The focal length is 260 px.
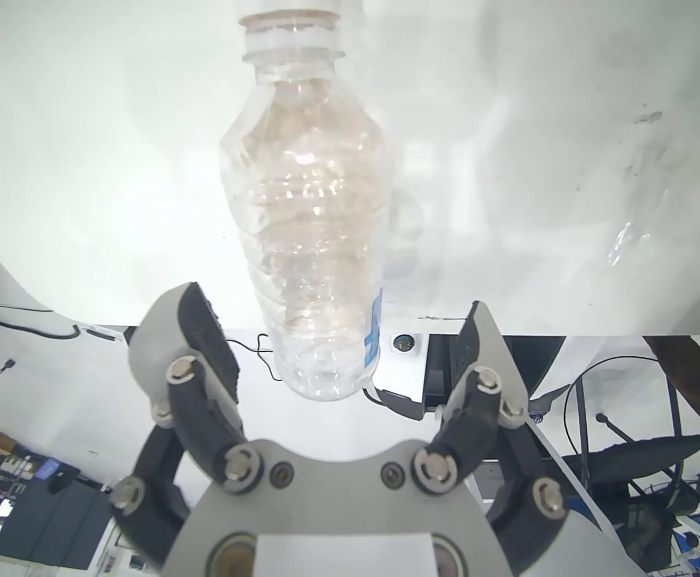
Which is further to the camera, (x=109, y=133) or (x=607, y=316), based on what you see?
(x=607, y=316)

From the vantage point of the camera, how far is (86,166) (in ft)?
0.454

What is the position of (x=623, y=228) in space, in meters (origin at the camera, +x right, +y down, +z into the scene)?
(0.157, -0.035, 0.133)

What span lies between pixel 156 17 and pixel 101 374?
2.256 metres

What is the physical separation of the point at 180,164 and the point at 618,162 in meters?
0.219

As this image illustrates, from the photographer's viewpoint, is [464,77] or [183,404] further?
[464,77]

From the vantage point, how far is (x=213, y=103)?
0.115 meters

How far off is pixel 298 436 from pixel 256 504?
200.1 cm

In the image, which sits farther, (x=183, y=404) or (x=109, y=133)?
(x=109, y=133)

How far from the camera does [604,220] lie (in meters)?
0.132

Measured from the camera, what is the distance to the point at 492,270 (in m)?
0.162

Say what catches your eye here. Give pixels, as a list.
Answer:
- clear plastic bottle [306, 218]

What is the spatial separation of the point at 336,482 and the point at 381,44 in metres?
0.144

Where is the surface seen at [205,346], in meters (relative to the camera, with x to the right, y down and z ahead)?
(-0.047, 0.019, 0.091)

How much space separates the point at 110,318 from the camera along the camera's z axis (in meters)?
0.231

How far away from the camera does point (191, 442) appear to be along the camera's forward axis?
66 mm

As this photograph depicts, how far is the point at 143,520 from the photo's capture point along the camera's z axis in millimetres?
58

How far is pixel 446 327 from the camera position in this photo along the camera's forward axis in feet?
0.658
